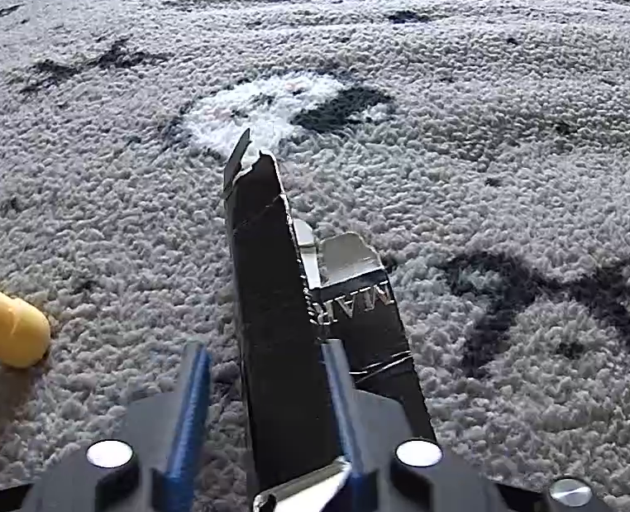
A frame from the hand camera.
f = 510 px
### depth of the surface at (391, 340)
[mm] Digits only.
123

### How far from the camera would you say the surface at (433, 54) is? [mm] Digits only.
258

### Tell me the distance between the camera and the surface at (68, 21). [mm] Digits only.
330

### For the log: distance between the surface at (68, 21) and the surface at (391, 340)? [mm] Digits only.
355

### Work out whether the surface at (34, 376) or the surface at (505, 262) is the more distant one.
surface at (505, 262)

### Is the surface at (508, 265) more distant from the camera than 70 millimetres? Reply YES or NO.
YES.

